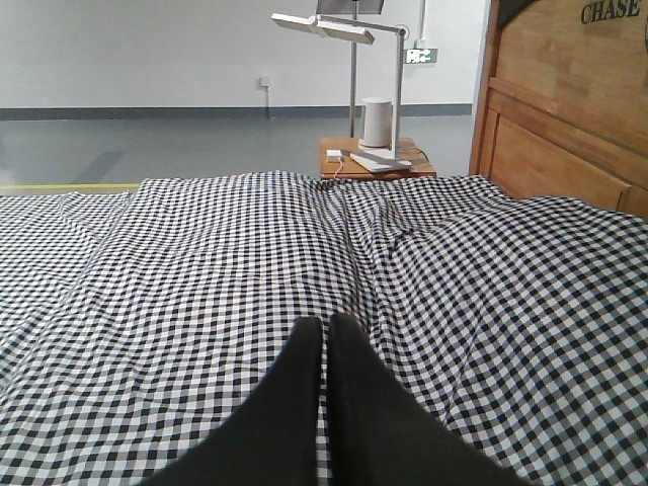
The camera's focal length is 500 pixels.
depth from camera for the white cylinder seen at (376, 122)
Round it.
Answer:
Around 196 centimetres
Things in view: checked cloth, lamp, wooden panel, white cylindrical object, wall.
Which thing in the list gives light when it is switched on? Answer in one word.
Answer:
Lamp
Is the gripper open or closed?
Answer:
The dark fingers at the bottom of the photo look closed or almost closed.
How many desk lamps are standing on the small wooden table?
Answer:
There is one lamp on the table.
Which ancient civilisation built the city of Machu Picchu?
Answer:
The Inca civilisation built Machu Picchu.
